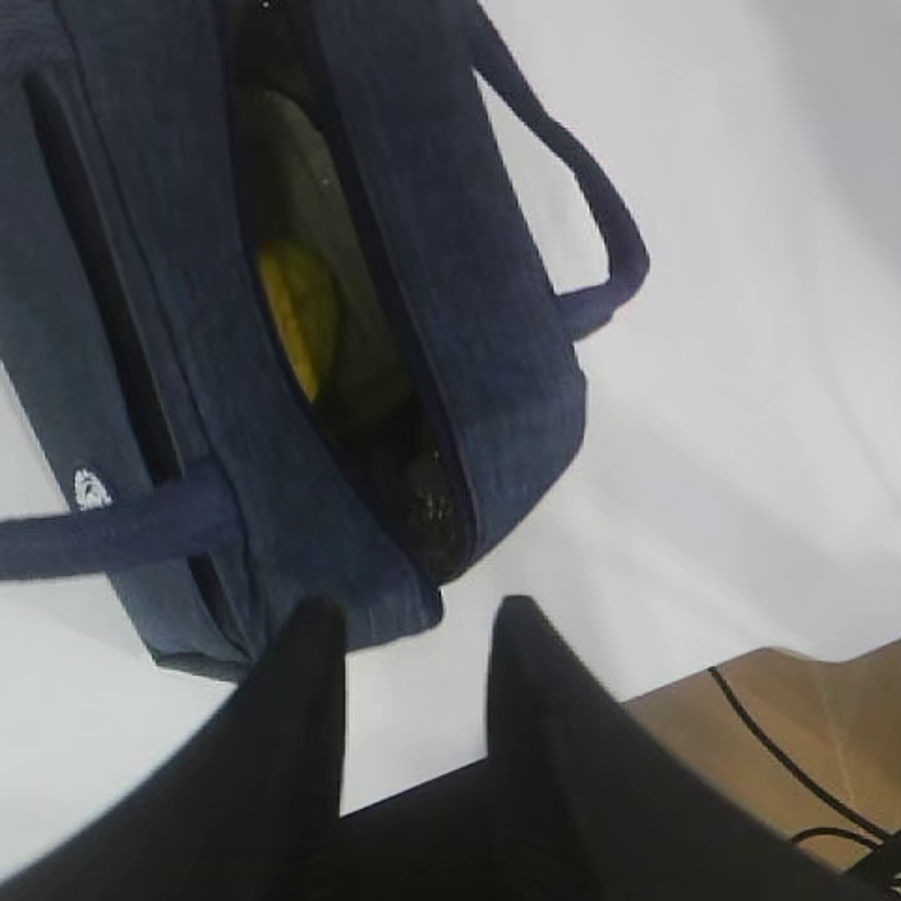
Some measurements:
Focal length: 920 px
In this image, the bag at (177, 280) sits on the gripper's left.
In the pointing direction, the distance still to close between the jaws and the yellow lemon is 8 in.
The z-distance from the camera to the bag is 8 in.
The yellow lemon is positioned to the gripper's left.
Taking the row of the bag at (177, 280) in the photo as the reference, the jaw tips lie below it.
